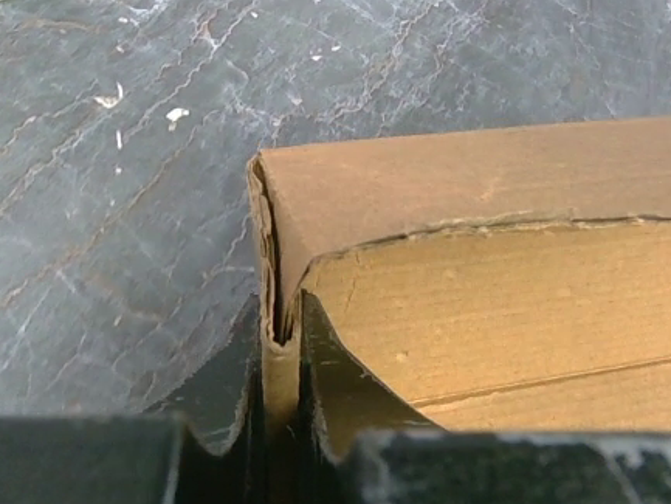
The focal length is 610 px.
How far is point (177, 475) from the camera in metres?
0.037

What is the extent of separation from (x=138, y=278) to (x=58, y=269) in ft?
0.080

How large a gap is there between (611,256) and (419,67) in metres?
0.118

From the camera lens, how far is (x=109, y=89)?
0.215 metres

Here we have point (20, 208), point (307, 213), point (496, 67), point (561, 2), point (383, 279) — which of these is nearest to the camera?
point (307, 213)

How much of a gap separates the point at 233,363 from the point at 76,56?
170 millimetres

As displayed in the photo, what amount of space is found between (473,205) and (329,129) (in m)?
0.136

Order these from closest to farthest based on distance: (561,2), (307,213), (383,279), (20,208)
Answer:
(307,213), (383,279), (20,208), (561,2)

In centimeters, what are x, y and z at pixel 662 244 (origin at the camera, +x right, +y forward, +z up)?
(9.4, 18.1, 0.2)

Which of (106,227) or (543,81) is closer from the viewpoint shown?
(106,227)

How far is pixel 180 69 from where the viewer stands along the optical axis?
0.227 meters

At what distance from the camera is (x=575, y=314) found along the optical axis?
0.181 m

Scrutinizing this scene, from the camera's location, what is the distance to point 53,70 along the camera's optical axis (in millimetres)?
213

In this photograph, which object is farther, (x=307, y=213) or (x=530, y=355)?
(x=530, y=355)

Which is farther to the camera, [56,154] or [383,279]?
[56,154]

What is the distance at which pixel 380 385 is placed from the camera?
0.093 metres

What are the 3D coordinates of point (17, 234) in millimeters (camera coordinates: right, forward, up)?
(-99, 182, 5)

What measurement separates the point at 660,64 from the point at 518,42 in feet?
0.237

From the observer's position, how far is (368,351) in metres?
0.165

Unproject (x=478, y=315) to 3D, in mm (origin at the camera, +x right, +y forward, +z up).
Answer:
(39, 173, -18)

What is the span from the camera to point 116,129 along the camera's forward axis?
0.208 metres

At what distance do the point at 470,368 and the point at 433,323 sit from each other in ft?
0.061

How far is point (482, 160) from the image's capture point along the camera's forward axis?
0.119m
